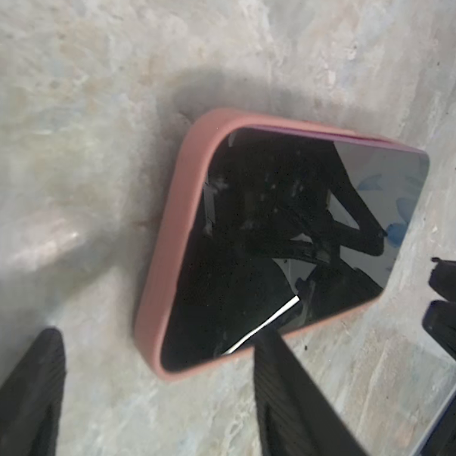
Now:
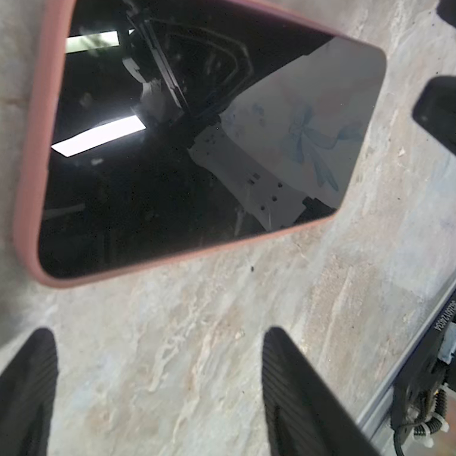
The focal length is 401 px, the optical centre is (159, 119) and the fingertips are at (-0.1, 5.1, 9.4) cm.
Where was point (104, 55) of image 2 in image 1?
[220, 193]
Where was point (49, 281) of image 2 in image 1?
[164, 374]
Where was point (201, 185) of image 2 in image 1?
[278, 285]
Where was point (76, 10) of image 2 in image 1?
[210, 165]
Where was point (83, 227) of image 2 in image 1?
[191, 327]
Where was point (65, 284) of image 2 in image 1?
[174, 376]
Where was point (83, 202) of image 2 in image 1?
[193, 307]
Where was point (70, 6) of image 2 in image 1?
[206, 163]
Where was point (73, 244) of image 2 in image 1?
[180, 341]
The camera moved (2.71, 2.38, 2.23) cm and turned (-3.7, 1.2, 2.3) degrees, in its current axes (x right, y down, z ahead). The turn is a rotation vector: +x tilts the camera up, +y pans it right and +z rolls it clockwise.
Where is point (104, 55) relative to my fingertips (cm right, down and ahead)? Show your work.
Same point in image 1: (220, 193)
Lens distortion: small
Corrected for the turn = (220, 193) rotated by (3.7, -1.2, -2.3) degrees = (213, 164)
Shift in x = 213 - 104 = 109 px
Pixels from centre = 213 - 159 = 54 px
Depth = (focal length * move right - pixels from centre * move ahead) / shift = (401 * 2.71 - 54 * 2.23) / 109 = (1086.71 - 120.42) / 109 = 966.29 / 109 = 8.9 cm
Right of the camera = (x - centre x) * depth / focal length = (104 - 159) * 8.9 / 401 = -1.2 cm
Down from the camera = (y - centre y) * depth / focal length = (55 - 119) * 8.9 / 401 = -1.4 cm
Offset = (right, down, depth) - fingertips = (-1.2, -1.4, 8.9) - (-0.1, 5.1, 9.4) = (-1.1, -6.5, -0.5) cm
If I closed now, would that point be between the fingertips? no
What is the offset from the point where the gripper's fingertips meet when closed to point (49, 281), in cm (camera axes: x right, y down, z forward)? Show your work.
Same point in image 1: (164, 374)
Lens distortion: small
Corrected for the turn = (164, 374) rotated by (3.7, -1.2, -2.3) degrees = (165, 339)
Shift in x = 165 - 49 = 116 px
Pixels from centre = 165 - 159 = 6 px
Depth = (focal length * move right - pixels from centre * move ahead) / shift = (401 * 2.71 - 6 * 2.23) / 116 = (1086.71 - 13.38) / 116 = 1073.33 / 116 = 9.3 cm
Right of the camera ≈ -2.5 cm
Down from the camera ≈ 3.5 cm
Offset = (right, down, depth) - fingertips = (-2.5, 3.5, 9.3) - (-0.1, 5.1, 9.4) = (-2.4, -1.6, -0.1) cm
If I closed now, would that point be between the fingertips? maybe
